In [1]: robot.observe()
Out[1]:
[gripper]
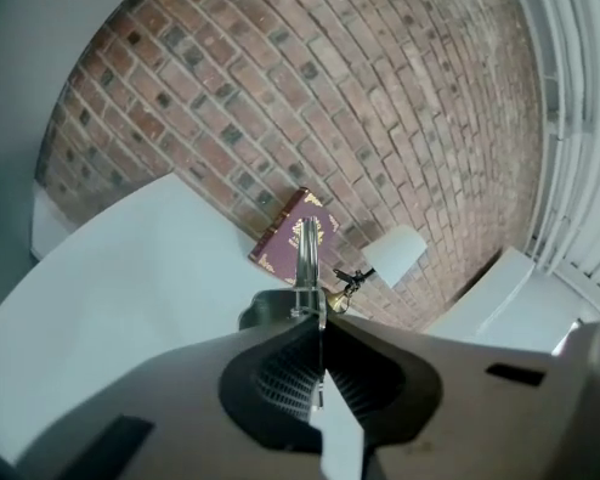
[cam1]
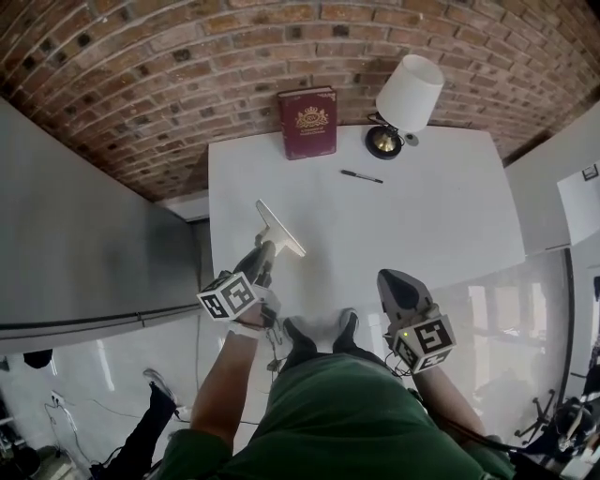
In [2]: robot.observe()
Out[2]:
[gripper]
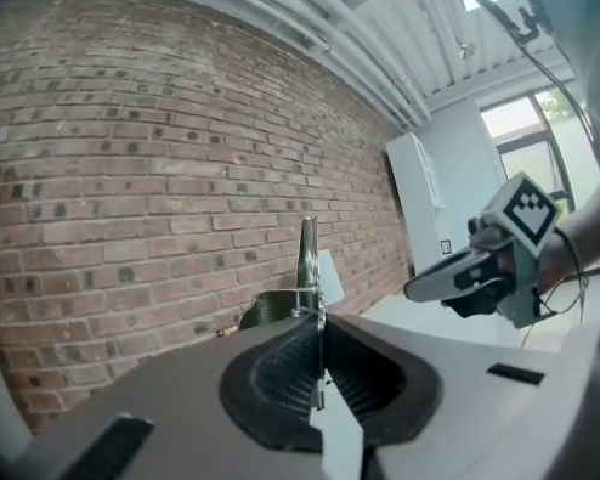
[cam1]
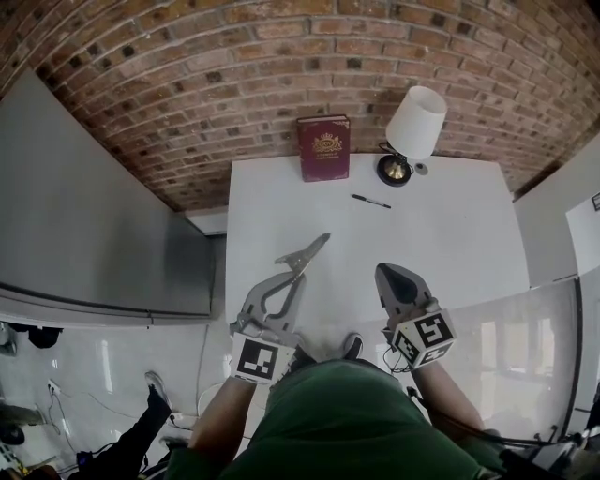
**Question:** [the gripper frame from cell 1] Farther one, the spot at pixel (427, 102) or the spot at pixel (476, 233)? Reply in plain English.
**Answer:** Between the spot at pixel (427, 102) and the spot at pixel (476, 233), the one lying at greater depth is the spot at pixel (476, 233).

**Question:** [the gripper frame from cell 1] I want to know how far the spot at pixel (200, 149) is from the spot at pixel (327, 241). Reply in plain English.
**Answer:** The spot at pixel (200, 149) and the spot at pixel (327, 241) sit about 40.5 centimeters from each other.

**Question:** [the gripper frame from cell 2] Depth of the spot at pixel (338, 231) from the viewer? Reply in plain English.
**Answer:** The spot at pixel (338, 231) is at a depth of 90.6 centimeters.

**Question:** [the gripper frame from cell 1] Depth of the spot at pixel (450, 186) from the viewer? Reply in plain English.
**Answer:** The depth of the spot at pixel (450, 186) is 57.5 centimeters.

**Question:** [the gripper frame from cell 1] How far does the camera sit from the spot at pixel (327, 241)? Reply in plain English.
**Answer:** In camera coordinates, the spot at pixel (327, 241) has a depth of 51.4 centimeters.

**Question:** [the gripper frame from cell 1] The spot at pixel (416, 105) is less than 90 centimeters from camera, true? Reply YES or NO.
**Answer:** YES

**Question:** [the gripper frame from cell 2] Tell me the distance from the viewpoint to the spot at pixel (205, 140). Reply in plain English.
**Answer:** The depth of the spot at pixel (205, 140) is 55.0 centimeters.

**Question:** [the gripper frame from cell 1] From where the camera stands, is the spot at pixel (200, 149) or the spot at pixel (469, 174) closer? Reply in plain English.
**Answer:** In the comparison between the spot at pixel (200, 149) and the spot at pixel (469, 174), the closer to the camera is the spot at pixel (200, 149).

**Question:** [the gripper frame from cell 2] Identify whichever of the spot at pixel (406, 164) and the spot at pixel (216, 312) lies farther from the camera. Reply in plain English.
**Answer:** Between the spot at pixel (406, 164) and the spot at pixel (216, 312), the object deeper in the scene is the spot at pixel (406, 164).

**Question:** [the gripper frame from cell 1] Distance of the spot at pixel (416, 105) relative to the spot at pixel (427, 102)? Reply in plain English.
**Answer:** The distance of the spot at pixel (427, 102) from the spot at pixel (416, 105) is about 5.3 centimeters.

